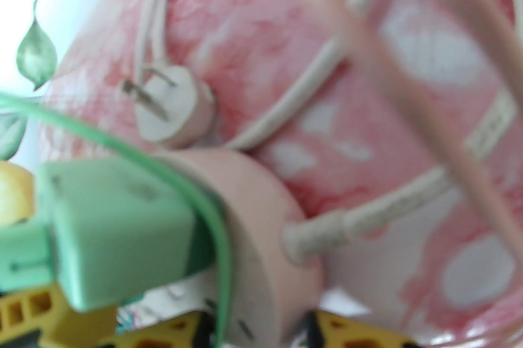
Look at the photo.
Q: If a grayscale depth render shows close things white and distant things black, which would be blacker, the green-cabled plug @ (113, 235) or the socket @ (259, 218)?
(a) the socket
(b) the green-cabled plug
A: a
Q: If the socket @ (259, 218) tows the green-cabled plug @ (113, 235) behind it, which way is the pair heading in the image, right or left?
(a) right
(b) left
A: a
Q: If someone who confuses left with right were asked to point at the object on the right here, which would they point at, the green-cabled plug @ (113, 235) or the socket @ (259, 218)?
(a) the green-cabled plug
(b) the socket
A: a
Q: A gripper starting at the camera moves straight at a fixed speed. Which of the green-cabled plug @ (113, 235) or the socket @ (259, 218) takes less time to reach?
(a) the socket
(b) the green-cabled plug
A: b
